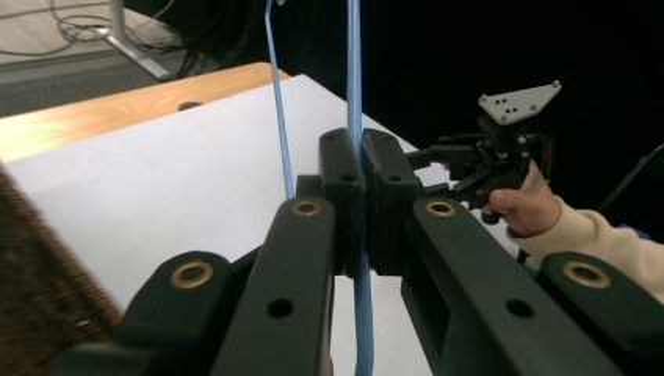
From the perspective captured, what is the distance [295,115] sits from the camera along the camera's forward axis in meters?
0.573

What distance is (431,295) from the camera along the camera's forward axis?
78 mm

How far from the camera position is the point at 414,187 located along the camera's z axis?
87 millimetres

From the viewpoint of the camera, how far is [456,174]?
0.417 meters

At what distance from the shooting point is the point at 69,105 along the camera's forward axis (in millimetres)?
452

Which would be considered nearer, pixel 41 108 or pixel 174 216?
pixel 174 216

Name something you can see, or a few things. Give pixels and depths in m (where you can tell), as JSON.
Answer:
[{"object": "basket", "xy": [38, 290], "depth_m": 0.229}, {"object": "blue wire hanger", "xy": [356, 71]}]

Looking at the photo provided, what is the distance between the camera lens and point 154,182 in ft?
1.249

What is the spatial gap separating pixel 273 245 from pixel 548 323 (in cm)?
4.8

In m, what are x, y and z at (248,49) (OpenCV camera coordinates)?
(-0.384, -0.636, 1.552)

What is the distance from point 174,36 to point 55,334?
2.033 metres

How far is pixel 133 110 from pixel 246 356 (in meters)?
0.536

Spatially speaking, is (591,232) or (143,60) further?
(143,60)

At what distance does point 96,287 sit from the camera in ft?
0.591

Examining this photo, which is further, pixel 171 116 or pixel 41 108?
pixel 41 108

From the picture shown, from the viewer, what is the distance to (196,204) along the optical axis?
14.90 inches

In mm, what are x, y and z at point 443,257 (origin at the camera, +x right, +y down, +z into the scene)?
(21, 13, 64)
